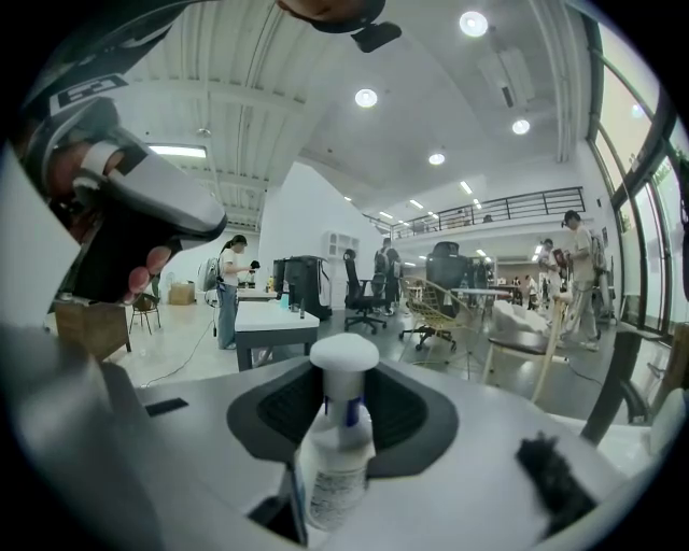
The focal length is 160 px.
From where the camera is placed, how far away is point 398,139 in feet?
13.77

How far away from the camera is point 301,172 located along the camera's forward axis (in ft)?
11.17

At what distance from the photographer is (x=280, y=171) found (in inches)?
86.62

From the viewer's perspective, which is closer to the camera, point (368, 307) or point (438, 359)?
point (438, 359)

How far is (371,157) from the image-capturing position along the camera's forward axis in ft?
17.27

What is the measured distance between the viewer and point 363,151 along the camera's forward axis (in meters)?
4.96

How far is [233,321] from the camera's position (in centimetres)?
182.1

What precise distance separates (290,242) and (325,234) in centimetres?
97.8

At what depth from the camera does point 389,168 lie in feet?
18.77

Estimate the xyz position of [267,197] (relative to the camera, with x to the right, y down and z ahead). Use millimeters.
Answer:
(-1432, -1423, 2533)

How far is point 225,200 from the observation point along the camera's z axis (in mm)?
3302

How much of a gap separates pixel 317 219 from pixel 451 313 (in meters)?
3.32

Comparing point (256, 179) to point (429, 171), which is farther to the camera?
point (429, 171)

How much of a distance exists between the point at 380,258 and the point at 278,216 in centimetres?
212.2

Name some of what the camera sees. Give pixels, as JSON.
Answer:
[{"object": "white bottle", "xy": [336, 453]}, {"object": "round cap", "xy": [346, 356]}]

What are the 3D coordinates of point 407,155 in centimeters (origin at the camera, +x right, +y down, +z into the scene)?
(216.7, -445.1, 488.4)

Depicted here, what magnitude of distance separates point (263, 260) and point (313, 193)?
2194 mm

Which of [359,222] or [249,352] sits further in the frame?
[359,222]
